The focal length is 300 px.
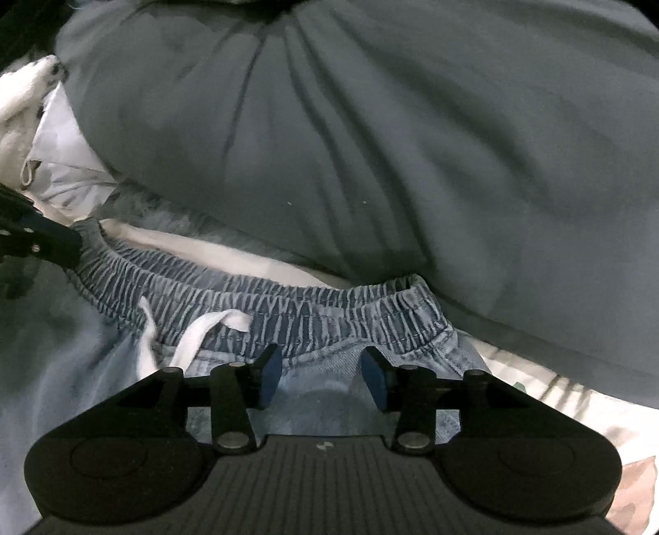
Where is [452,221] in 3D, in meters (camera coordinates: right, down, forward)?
(0.066, -0.029, 0.149)

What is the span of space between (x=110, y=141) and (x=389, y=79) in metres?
0.274

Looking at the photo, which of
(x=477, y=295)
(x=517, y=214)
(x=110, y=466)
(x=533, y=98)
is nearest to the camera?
(x=110, y=466)

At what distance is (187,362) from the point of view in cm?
13.9

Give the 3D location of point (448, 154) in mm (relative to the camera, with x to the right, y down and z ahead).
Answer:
(59, -60, 132)

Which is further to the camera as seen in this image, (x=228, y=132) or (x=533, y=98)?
(x=228, y=132)

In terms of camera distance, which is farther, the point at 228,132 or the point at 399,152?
the point at 228,132

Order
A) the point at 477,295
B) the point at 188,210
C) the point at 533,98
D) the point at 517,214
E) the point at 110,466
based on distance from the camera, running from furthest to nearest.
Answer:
1. the point at 188,210
2. the point at 477,295
3. the point at 517,214
4. the point at 533,98
5. the point at 110,466

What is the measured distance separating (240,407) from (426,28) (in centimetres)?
16.5

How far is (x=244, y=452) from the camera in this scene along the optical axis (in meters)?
0.052

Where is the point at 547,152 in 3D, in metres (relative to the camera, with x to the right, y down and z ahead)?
(0.099, -0.055, 0.101)

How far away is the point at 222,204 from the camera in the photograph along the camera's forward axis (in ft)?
0.706

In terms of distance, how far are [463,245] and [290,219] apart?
111mm

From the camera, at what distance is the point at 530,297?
140mm

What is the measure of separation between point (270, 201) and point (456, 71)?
14.0 centimetres

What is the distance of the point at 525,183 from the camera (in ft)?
0.379

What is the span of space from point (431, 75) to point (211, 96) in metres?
0.149

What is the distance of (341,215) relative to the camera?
181 mm

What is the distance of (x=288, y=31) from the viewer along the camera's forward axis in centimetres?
13.4

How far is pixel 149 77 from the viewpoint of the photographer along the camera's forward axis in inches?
7.29

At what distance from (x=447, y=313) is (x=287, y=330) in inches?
3.87

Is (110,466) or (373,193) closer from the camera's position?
(110,466)

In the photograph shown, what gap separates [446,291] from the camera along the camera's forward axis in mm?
171
